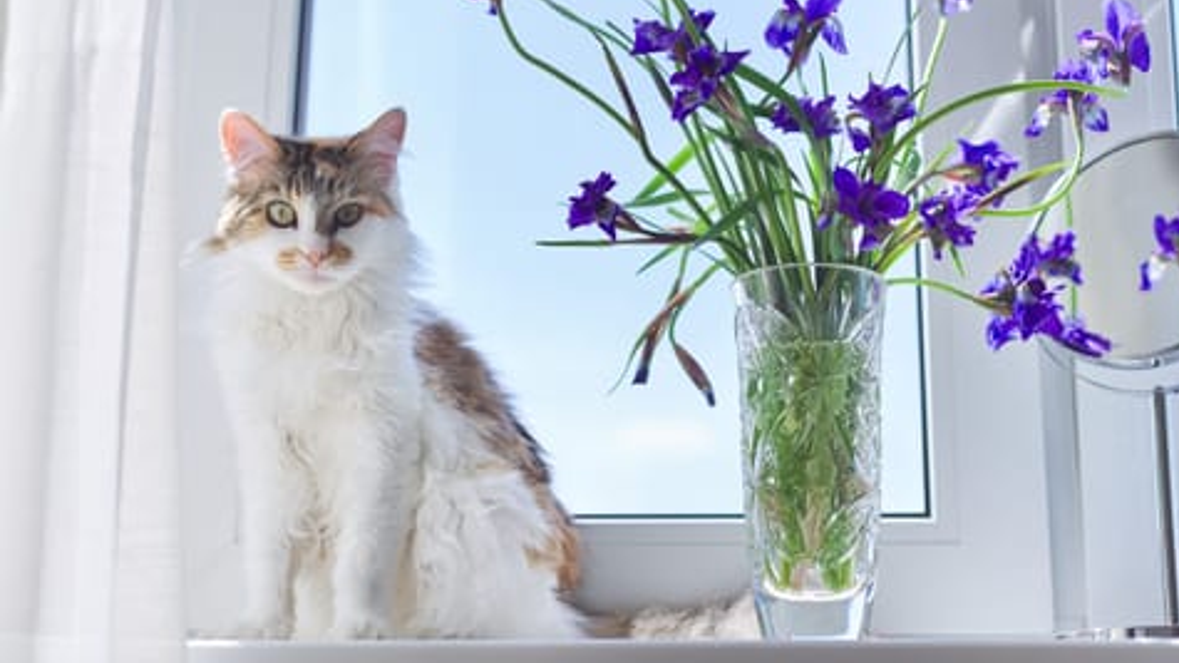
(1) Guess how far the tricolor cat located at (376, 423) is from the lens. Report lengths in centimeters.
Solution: Approximately 173.8 cm.
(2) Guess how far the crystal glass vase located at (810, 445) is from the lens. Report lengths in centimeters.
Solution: Approximately 165.8 cm.
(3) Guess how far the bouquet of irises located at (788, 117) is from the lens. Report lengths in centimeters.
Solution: Approximately 173.1 cm.
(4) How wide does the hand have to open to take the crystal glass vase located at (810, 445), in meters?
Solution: Just about 0.092 m.
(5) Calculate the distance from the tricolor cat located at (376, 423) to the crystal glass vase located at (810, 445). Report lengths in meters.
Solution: 0.315 m or so.
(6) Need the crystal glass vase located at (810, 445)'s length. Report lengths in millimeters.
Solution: That's around 251 mm.
